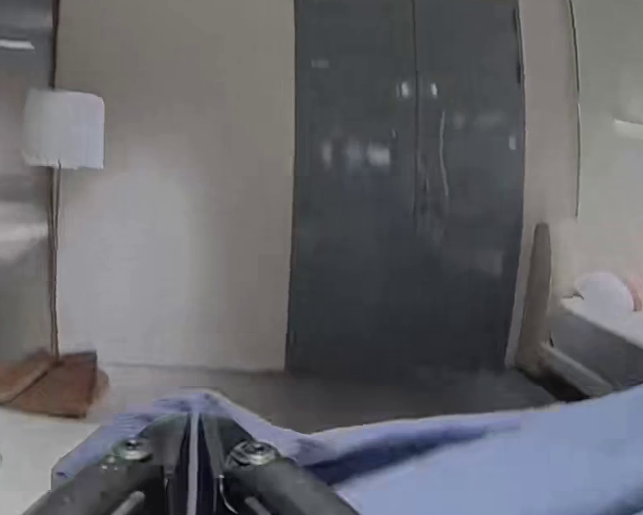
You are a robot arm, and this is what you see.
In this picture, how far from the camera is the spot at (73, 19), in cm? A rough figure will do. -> Depth: 217cm.
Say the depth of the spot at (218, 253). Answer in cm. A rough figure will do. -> Maybe 252cm.
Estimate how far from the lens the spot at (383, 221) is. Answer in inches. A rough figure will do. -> That's 104in.
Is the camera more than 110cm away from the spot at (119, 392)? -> yep
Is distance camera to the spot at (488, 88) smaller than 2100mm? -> nope
